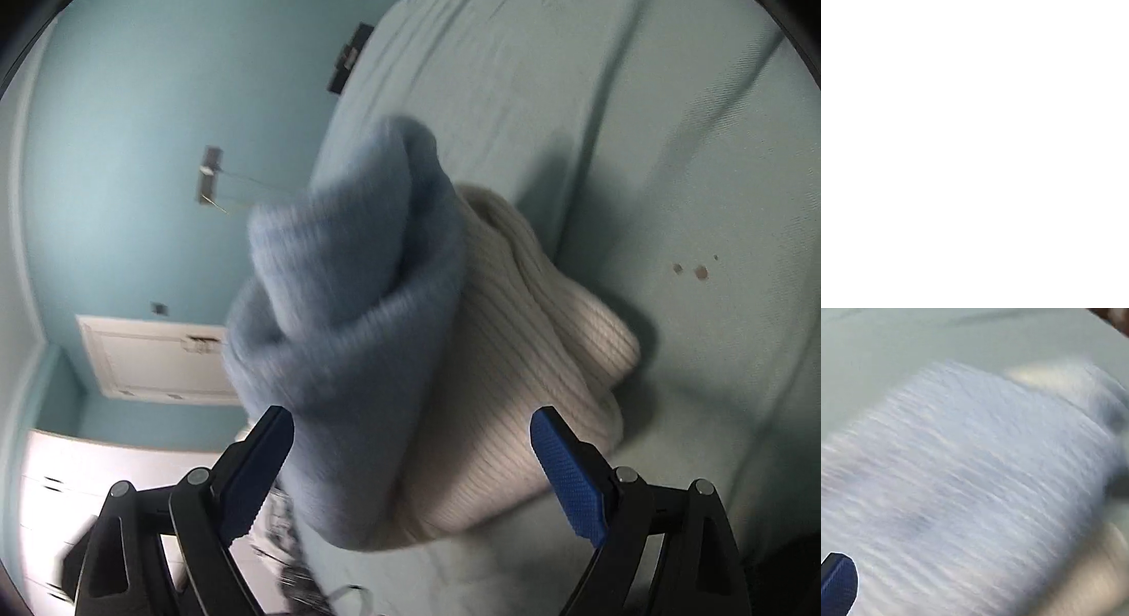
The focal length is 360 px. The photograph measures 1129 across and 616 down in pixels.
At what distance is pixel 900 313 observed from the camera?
68.9cm

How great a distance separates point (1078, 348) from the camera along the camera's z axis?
621 mm

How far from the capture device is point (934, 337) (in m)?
0.628

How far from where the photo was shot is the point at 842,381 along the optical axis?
1.767ft

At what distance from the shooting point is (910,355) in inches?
23.18

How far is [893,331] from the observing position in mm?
643

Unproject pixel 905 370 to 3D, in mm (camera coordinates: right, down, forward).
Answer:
(-114, -147, 559)

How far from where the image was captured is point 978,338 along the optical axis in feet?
2.064

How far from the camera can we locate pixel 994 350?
0.606 metres

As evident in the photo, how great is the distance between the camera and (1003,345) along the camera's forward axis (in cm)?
61.6
